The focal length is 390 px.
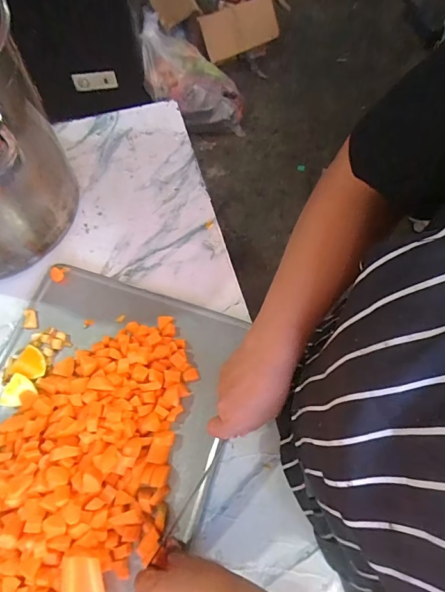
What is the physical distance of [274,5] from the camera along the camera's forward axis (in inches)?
58.44

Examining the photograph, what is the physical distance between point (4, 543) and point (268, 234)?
1181mm

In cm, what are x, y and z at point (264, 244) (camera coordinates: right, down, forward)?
(15.5, -19.2, 142.8)

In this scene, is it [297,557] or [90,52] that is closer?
[297,557]

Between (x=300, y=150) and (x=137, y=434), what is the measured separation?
1.388m

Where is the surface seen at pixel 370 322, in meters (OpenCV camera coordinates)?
(0.085, 0.015, 0.226)

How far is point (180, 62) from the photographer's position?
55.06 inches

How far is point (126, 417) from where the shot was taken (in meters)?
0.484

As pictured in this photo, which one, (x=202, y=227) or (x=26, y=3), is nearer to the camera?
(x=202, y=227)

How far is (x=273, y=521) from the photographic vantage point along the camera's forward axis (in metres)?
0.480

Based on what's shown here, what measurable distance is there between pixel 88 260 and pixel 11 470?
30.3 cm

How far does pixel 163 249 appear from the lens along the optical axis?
0.618m

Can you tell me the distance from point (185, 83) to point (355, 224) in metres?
1.370

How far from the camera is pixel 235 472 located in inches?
19.60

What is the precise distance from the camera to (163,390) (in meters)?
0.514

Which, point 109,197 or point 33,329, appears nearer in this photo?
point 33,329

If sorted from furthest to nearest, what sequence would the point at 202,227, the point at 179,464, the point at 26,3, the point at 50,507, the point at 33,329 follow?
the point at 26,3 > the point at 202,227 > the point at 33,329 > the point at 179,464 > the point at 50,507

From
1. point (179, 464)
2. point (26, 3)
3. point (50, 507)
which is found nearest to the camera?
point (50, 507)

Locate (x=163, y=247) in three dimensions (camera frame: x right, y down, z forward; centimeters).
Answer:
(-9.6, -7.9, 62.0)

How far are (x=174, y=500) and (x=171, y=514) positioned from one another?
16mm

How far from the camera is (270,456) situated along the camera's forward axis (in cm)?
50.3

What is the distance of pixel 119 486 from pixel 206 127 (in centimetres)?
138.1

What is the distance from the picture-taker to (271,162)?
1589 millimetres
